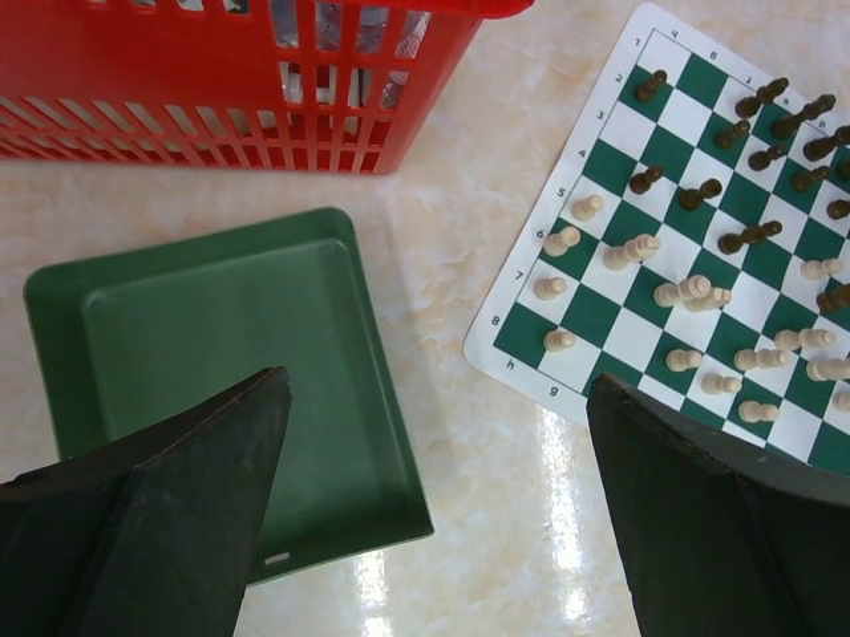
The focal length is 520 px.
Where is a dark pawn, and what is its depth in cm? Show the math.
Position in the image: (642, 182)
Edges: (632, 191), (659, 165)
Apparent size = sqrt((659 - 632)**2 + (191 - 165)**2) = 37 px
Physical size ~ 2.6 cm
Depth = focal length * physical size / apparent size = 520 * 2.6 / 37 = 36.5 cm
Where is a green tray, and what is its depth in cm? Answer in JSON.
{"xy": [142, 332], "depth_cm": 33.8}
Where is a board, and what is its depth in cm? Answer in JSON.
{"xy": [627, 335], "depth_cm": 38.6}
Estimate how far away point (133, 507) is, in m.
0.07
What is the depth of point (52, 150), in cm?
31.4
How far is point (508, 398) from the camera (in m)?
0.37
